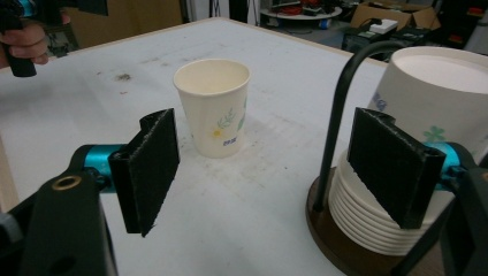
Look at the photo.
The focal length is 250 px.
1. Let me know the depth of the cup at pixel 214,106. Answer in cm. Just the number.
21.3
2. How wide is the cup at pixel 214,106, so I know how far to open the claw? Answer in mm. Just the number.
58
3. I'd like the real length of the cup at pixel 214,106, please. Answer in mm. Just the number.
97
